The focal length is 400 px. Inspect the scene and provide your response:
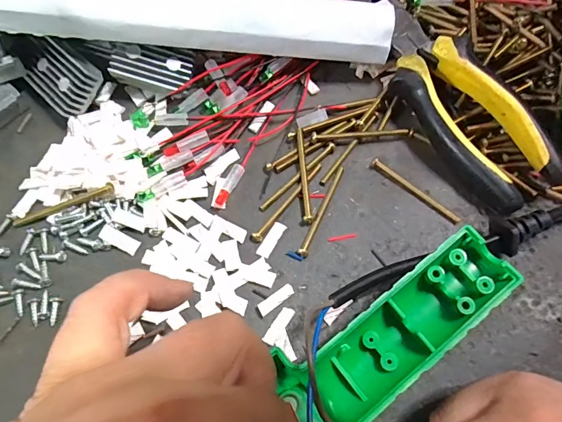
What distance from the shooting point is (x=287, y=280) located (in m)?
0.21

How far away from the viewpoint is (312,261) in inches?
8.30

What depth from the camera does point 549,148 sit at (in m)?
0.20

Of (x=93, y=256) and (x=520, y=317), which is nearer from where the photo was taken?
(x=520, y=317)

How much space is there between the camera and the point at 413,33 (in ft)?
0.75

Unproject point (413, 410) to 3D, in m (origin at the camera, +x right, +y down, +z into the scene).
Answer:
(0.061, 0.091, 0.180)

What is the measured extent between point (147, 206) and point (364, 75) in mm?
154

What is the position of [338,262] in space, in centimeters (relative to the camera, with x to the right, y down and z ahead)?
(3.0, 2.7, 21.0)

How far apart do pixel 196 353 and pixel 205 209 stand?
0.389 feet

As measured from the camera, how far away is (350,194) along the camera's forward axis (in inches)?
8.80

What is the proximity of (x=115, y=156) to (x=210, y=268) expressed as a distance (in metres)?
0.09

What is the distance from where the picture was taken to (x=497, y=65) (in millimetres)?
243

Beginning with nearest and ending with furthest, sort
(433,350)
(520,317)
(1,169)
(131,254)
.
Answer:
(433,350) < (520,317) < (131,254) < (1,169)

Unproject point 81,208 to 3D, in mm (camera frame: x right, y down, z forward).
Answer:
(-109, -2, 223)

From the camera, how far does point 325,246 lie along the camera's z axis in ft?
0.70

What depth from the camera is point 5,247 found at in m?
0.22

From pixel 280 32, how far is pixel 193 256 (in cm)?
13.2

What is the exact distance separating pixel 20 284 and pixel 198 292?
92 millimetres

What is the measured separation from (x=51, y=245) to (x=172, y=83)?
4.44 inches

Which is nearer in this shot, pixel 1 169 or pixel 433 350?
pixel 433 350

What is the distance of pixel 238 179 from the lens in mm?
226

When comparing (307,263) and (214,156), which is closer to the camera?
(307,263)

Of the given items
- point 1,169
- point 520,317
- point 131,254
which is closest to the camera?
point 520,317
